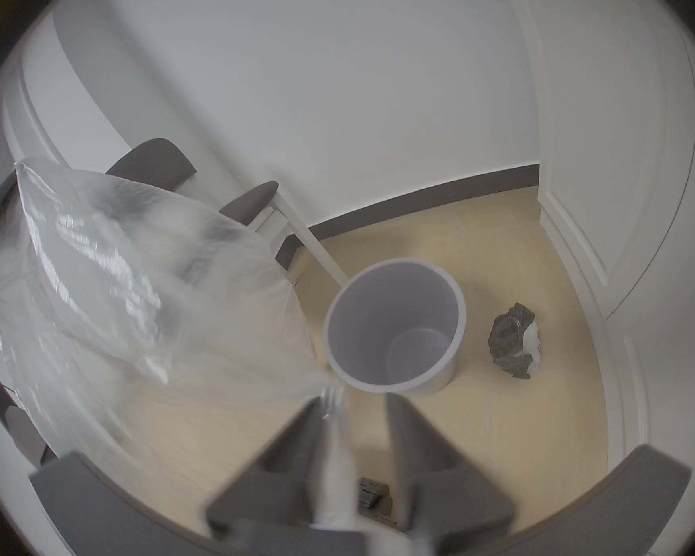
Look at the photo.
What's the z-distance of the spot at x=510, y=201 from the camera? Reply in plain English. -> 0.591 meters.
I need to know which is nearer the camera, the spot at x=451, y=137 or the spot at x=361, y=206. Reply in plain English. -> Looks like the spot at x=451, y=137.
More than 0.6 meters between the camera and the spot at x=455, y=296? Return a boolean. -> false
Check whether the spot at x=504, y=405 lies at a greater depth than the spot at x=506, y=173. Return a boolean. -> false
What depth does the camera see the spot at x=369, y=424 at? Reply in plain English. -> Looks like 0.413 meters.
